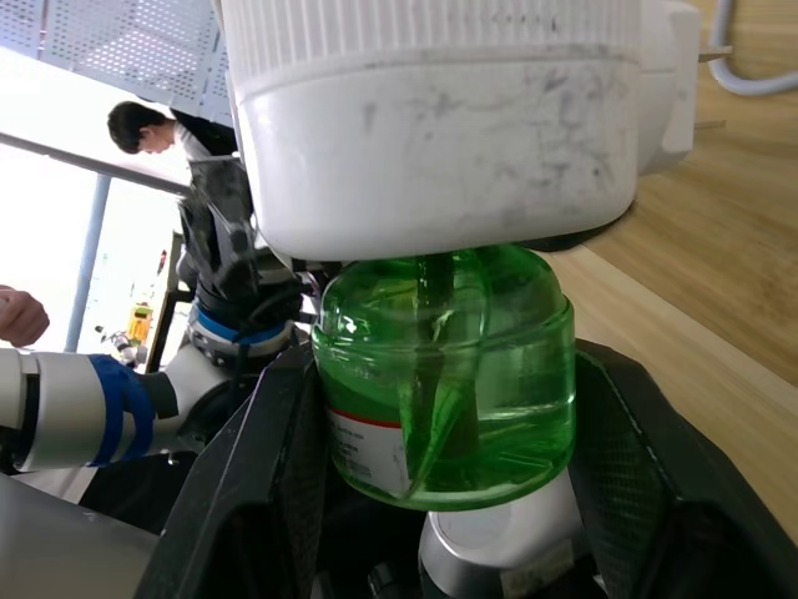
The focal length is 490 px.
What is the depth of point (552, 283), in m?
0.076
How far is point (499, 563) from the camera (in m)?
0.335
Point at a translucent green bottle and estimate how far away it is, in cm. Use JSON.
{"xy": [444, 352], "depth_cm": 6.8}
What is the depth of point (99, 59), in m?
1.255
